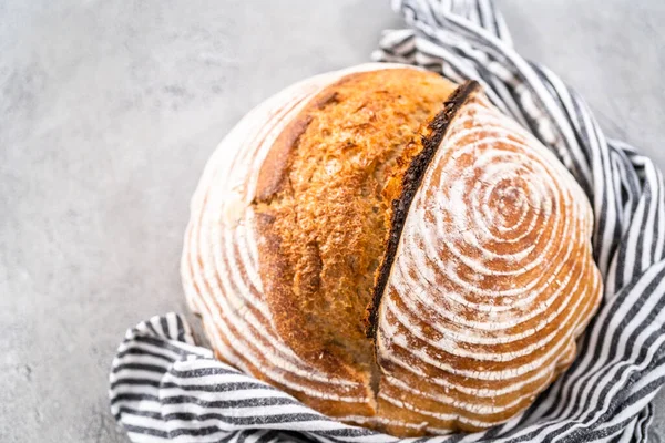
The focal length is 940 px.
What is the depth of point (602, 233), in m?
0.594
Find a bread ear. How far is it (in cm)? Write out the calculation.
Position in the image: (410, 191)
Opposite edges: (366, 332), (466, 82)
Size in pixels = sqrt((466 - 366)**2 + (332 - 82)**2) = 269 px
Real size ~ 14.2 cm
Depth = focal length * real size / size in pixels = 940 * 14.2 / 269 = 49.6 cm
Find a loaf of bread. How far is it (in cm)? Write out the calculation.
Position in the image: (391, 254)
Opposite edges: (198, 191), (591, 313)
Size in pixels = sqrt((591 - 198)**2 + (313 - 191)**2) = 412 px
Real size ~ 22.9 cm
Depth = focal length * real size / size in pixels = 940 * 22.9 / 412 = 52.2 cm
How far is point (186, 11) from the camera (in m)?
0.692
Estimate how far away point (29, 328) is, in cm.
63.3
